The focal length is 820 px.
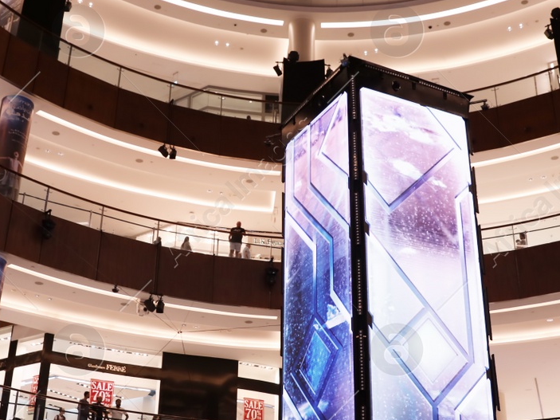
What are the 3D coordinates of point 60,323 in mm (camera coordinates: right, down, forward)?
(-6199, 3193, 22853)

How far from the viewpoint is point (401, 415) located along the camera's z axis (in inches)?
144

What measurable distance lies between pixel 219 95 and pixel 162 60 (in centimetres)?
495

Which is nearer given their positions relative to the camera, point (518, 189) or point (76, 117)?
point (76, 117)

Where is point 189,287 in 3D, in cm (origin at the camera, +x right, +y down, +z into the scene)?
(-226, 193, 2034)

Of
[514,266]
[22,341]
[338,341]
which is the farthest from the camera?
[22,341]

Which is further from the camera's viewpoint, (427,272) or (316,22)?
(316,22)

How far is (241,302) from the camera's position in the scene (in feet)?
67.4

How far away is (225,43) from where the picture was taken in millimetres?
28046

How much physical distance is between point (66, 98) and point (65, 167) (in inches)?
181

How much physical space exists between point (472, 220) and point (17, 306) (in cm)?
1940

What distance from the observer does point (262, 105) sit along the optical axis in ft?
79.4

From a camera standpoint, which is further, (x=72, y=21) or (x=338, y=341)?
(x=72, y=21)

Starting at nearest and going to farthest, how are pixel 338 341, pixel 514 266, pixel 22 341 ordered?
1. pixel 338 341
2. pixel 514 266
3. pixel 22 341

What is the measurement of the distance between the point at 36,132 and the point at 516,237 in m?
13.2

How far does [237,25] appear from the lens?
26997 millimetres

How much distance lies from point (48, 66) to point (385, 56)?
12970 millimetres

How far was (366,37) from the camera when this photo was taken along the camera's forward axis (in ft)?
91.3

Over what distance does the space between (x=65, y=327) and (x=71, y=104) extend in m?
6.59

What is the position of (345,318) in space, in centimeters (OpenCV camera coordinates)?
(30, 50, 380)

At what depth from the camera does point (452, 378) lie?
3863mm

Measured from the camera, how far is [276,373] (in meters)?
25.9

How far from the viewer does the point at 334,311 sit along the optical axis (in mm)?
3884
